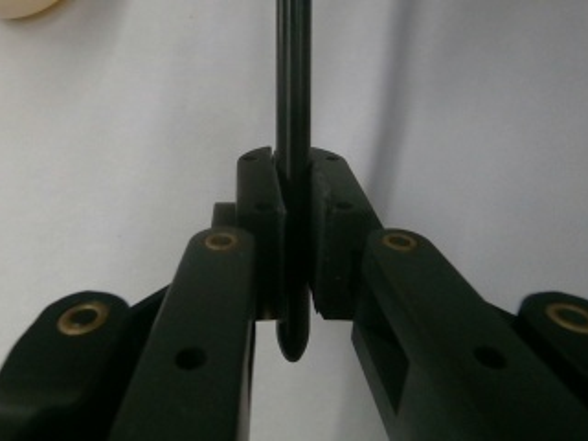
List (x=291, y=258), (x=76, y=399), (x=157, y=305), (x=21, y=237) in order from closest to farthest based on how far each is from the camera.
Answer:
1. (x=76, y=399)
2. (x=157, y=305)
3. (x=291, y=258)
4. (x=21, y=237)

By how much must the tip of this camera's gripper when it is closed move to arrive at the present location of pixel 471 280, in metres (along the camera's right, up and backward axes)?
(0.054, -0.022, -0.010)

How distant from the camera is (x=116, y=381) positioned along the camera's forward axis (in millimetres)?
57

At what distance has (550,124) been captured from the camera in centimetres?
12.2

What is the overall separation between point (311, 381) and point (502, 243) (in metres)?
0.069

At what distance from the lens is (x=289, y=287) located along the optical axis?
0.333ft

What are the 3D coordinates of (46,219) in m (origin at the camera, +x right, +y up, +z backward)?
(-0.110, 0.000, -0.169)

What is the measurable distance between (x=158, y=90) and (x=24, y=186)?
80 millimetres

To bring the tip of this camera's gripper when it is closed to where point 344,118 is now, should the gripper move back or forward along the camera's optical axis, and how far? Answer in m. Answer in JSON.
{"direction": "forward", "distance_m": 0.033}

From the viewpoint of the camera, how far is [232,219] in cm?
9.1

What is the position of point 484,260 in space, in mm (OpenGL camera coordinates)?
(54, -11, -118)

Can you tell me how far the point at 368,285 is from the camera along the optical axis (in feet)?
0.262

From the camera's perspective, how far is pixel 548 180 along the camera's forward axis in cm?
11.8

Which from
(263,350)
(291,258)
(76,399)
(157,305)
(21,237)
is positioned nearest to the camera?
(76,399)

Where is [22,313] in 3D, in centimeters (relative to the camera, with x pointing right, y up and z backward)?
(-11.6, -4.0, -16.2)

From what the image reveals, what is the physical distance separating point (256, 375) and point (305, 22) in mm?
105

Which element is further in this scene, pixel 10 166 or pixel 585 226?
pixel 10 166

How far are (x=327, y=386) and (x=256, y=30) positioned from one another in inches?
5.30

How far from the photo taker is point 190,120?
0.520ft

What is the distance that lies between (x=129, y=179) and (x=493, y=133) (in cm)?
13.4

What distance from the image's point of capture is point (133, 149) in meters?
0.164

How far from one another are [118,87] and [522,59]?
0.515 ft

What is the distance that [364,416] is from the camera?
0.386ft

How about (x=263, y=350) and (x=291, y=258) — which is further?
(x=263, y=350)

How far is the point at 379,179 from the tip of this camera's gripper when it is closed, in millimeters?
40

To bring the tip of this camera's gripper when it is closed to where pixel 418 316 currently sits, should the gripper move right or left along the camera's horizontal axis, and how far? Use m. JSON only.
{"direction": "right", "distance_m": 0.022}

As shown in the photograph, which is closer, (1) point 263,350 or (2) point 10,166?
(1) point 263,350
